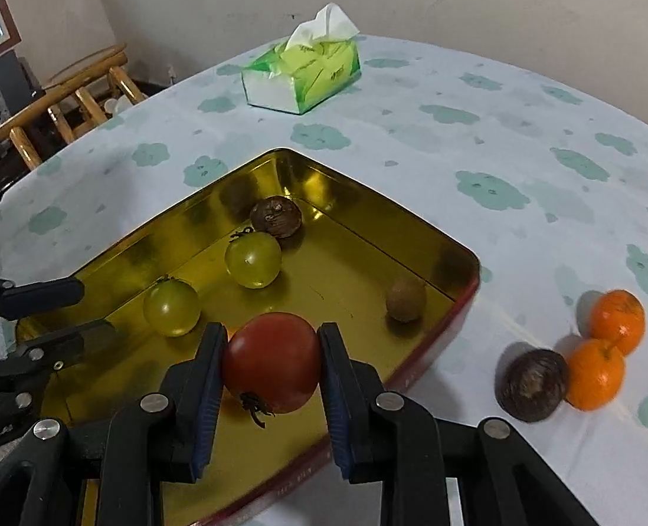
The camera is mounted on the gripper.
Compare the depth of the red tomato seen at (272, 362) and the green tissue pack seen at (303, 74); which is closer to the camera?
The red tomato.
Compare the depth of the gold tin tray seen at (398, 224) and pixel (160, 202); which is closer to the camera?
The gold tin tray seen at (398, 224).
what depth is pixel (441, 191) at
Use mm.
Approximately 283 mm.
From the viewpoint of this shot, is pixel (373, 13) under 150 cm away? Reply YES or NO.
YES.
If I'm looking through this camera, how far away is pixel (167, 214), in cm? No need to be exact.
Approximately 22 cm.
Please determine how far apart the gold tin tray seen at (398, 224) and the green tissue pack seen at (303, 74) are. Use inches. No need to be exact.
Approximately 10 in.
